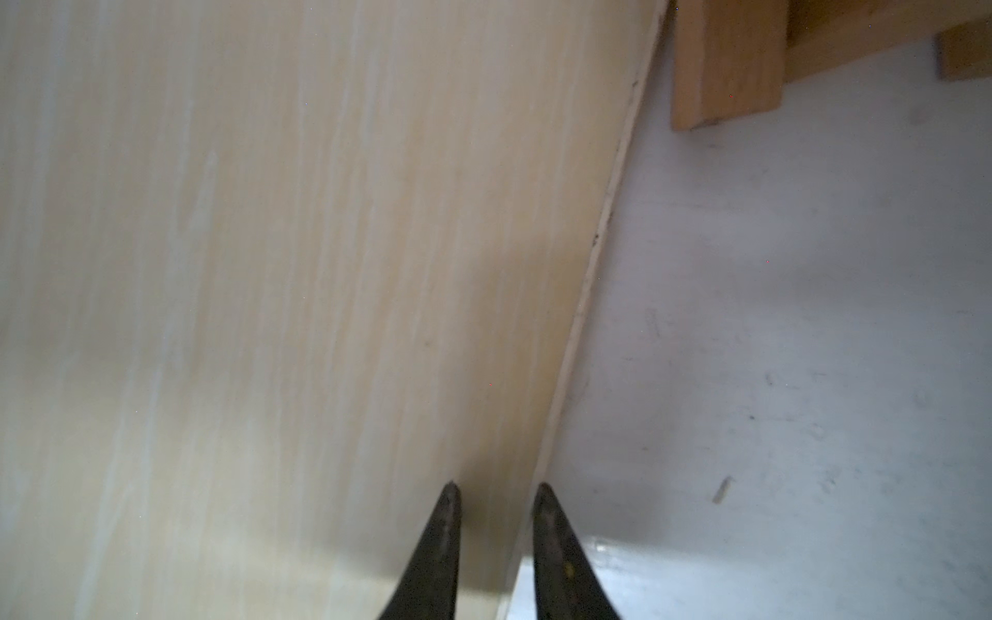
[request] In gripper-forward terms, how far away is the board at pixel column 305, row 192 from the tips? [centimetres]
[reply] about 3.2 centimetres
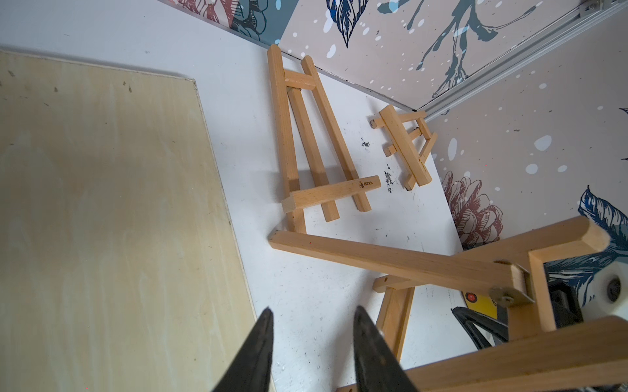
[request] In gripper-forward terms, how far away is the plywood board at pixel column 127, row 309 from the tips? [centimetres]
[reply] about 5.0 centimetres
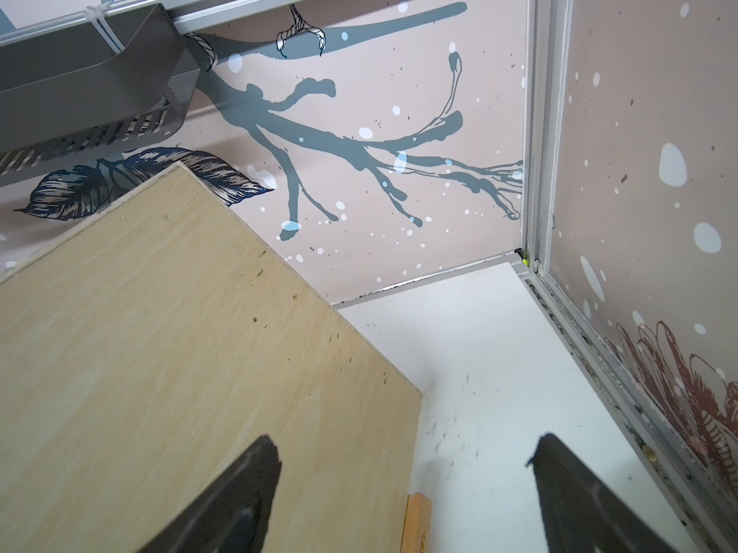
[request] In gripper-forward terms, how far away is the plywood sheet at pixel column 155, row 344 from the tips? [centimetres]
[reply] about 6.9 centimetres
